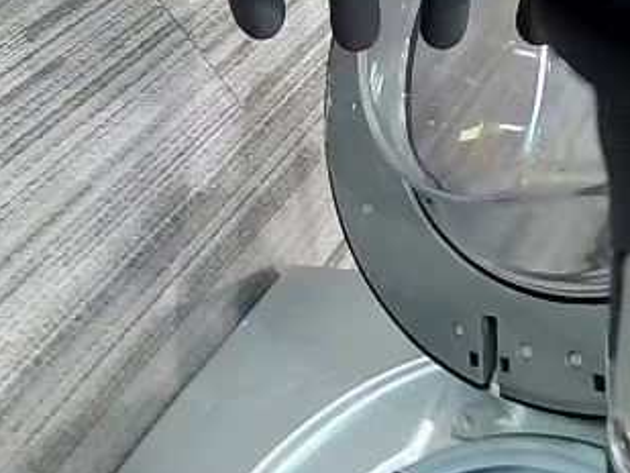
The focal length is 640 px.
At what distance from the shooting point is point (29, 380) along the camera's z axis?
0.63 metres

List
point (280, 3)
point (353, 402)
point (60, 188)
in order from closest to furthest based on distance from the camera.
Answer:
point (280, 3), point (353, 402), point (60, 188)

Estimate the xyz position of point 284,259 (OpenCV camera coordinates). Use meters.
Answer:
(-0.035, 0.027, 0.781)

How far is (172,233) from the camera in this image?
70.0 centimetres

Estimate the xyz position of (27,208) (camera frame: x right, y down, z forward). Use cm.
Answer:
(-25.0, -2.7, 62.2)

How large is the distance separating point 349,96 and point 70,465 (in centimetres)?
42.2

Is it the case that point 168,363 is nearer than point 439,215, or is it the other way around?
point 439,215

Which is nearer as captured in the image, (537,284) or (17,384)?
(537,284)

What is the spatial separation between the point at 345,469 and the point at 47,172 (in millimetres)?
375

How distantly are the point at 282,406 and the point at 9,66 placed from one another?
0.38 metres

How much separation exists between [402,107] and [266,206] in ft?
1.13

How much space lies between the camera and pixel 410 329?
488mm

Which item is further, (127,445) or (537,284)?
(127,445)

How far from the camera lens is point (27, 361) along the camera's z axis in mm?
628

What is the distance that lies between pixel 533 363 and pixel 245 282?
0.41 m

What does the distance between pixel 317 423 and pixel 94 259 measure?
27.5cm

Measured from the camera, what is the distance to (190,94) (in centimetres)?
70.7

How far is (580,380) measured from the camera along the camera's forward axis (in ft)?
1.26

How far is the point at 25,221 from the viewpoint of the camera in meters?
0.62

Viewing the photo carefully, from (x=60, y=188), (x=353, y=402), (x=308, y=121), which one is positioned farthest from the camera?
(x=308, y=121)

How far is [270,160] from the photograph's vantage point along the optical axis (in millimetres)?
768

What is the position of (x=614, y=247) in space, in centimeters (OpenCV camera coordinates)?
(4.2, 0.2, 8.6)

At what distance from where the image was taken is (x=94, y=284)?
0.66 metres
